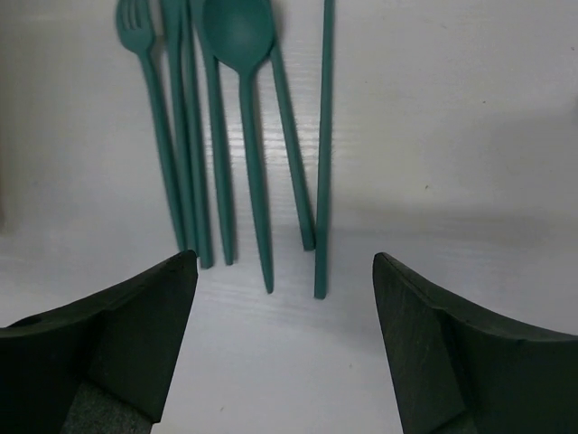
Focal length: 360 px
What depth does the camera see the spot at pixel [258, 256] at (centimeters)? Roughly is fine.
22 cm.
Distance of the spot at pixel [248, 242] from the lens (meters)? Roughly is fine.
0.22 m.
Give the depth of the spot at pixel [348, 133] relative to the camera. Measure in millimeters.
196 mm.
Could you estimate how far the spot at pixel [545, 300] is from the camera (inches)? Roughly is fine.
7 in.
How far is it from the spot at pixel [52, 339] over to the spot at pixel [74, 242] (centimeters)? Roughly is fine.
22 cm.
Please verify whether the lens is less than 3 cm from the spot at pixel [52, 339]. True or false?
False.
